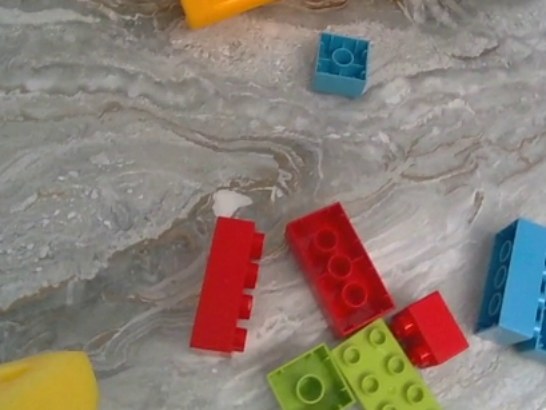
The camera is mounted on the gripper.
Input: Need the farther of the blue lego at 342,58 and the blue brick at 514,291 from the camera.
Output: The blue lego
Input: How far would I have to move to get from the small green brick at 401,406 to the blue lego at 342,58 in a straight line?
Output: Approximately 8.0 in
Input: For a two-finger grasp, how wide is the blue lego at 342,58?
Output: Approximately 1.2 in
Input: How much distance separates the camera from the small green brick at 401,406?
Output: Approximately 9.9 in
